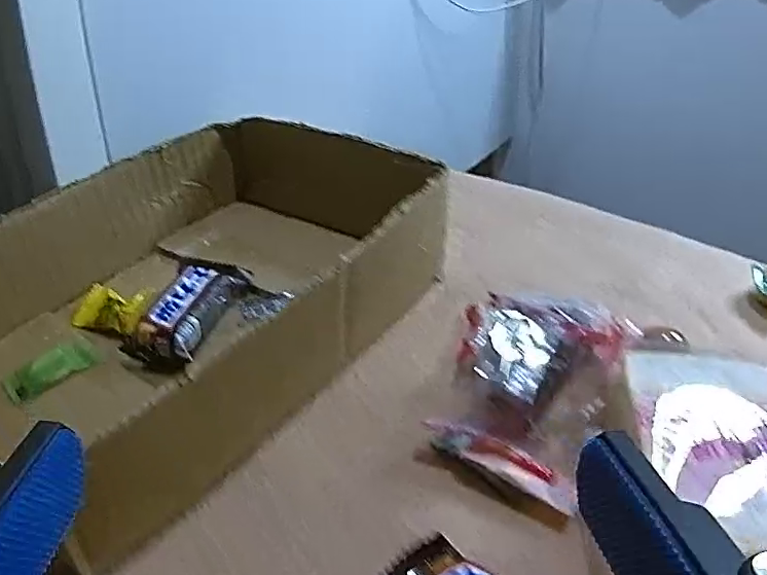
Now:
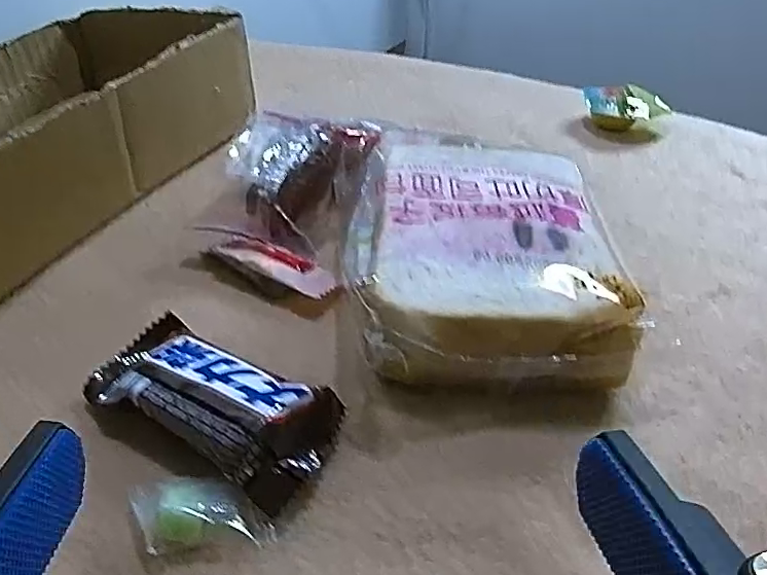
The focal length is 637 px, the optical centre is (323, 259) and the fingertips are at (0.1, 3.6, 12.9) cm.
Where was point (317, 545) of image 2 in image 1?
out of view
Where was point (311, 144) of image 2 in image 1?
[550, 344]
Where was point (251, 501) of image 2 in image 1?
out of view
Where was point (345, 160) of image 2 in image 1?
[581, 363]
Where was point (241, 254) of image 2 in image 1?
[488, 461]
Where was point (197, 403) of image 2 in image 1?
out of view
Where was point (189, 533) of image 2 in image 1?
out of view
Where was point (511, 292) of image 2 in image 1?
[750, 525]
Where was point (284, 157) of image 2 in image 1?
[529, 362]
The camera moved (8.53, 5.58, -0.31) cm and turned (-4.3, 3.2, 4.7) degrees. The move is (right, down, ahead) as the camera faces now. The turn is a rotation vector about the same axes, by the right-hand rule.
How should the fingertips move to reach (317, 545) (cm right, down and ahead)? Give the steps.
Match in image 1: out of view, so can't triangulate
Estimated depth ~ 15.0 cm
Right of the camera ~ -0.2 cm
Down from the camera ~ 7.3 cm
From the fingertips = (right, down, depth) - fingertips = (-0.2, 7.3, 15.0) - (0.1, 3.6, 12.9) = (-0.3, 3.7, 2.1) cm
If I closed now, would that point be between the fingertips? no
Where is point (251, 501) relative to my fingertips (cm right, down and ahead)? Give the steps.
Match in image 1: out of view, so can't triangulate
Estimated depth ~ 15.5 cm
Right of the camera ~ -1.9 cm
Down from the camera ~ 6.2 cm
From the fingertips = (right, down, depth) - fingertips = (-1.9, 6.2, 15.5) - (0.1, 3.6, 12.9) = (-2.0, 2.6, 2.6) cm
If I closed now, would that point be between the fingertips? no
